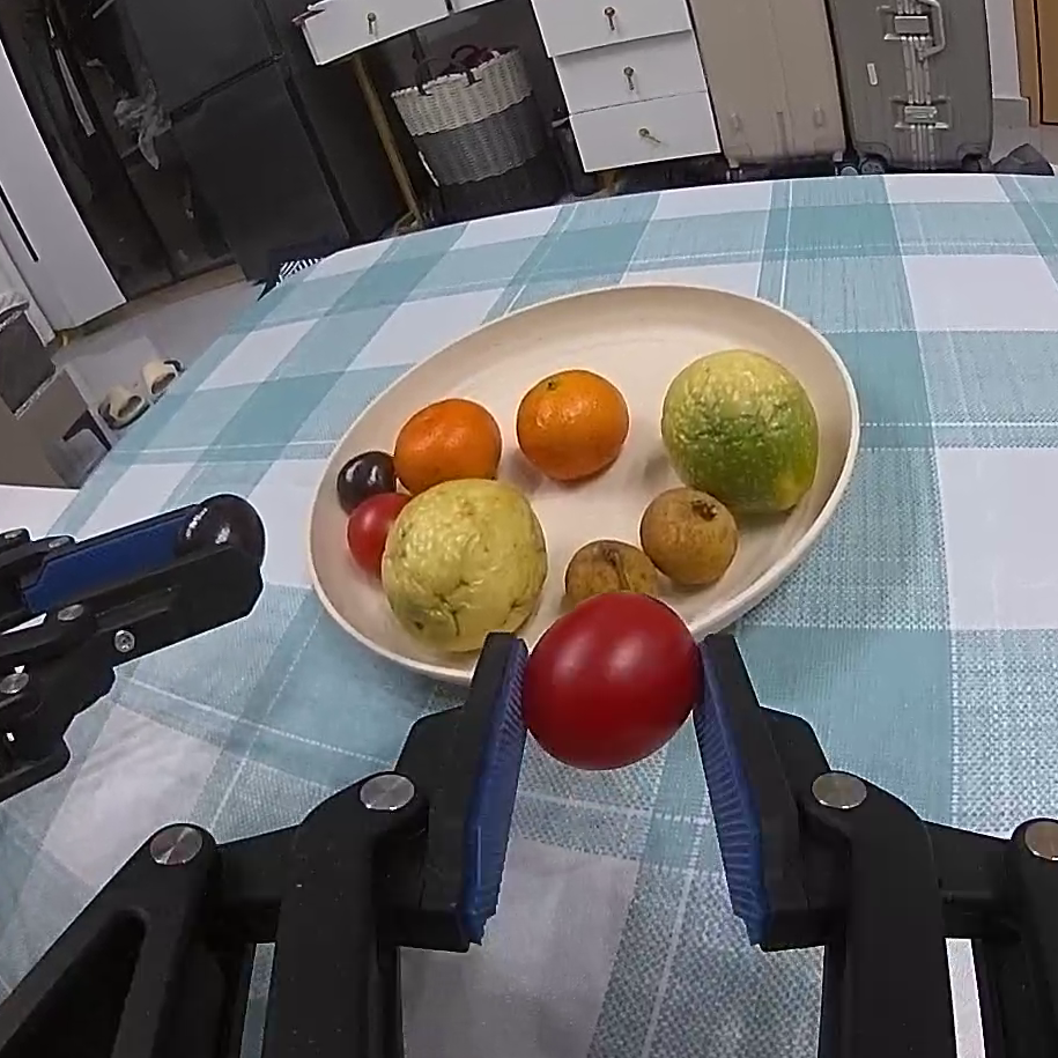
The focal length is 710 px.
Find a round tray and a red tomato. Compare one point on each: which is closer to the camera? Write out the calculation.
Round tray: at (635, 334), depth ≈ 33.4 cm
Red tomato: at (609, 679), depth ≈ 11.1 cm
Compare the depths: 11.1 < 33.4
Closer: red tomato
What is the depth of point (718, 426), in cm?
21.5
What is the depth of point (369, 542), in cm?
24.3
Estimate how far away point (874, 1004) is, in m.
0.045
